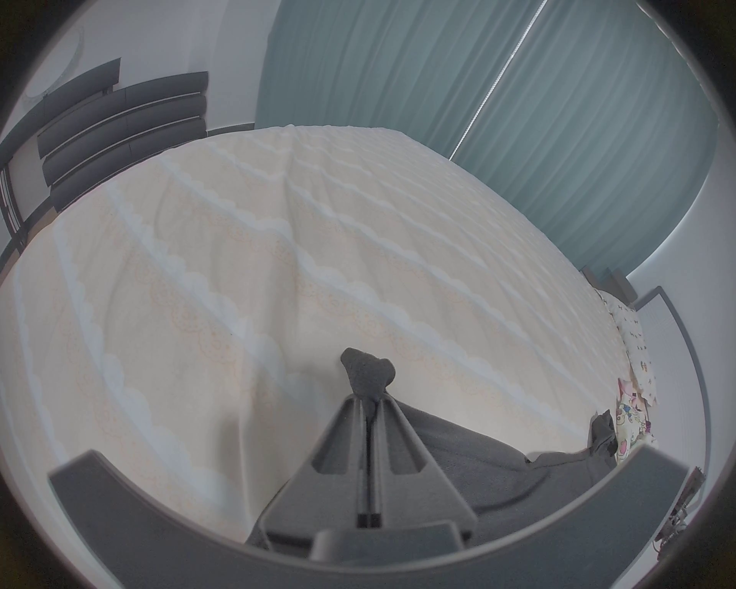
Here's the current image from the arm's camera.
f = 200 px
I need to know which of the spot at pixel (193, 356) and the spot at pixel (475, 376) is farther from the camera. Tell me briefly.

The spot at pixel (475, 376), I'd say.

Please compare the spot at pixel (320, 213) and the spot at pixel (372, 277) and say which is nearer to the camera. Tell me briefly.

The spot at pixel (372, 277) is nearer.

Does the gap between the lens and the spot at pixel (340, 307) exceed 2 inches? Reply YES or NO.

YES

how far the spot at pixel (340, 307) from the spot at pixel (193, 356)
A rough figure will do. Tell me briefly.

4 inches

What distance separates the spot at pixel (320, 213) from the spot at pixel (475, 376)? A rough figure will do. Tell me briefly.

About 8 inches apart.

